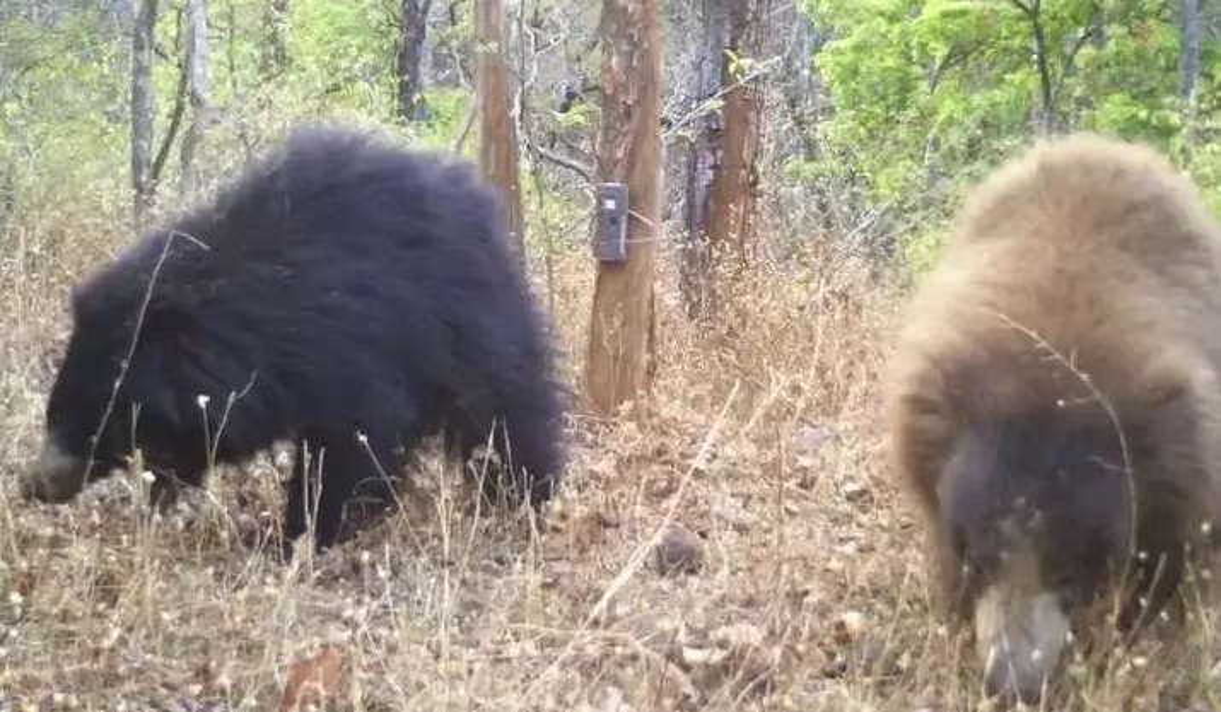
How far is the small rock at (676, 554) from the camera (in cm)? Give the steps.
Opposite edges: (654, 552), (704, 552)
Real size ~ 17.1 cm
Size in pixels = 704 - 654 = 50 px
Focal length ~ 1570 px
Depth = focal length * real size / size in pixels = 1570 * 17.1 / 50 = 536.9 cm
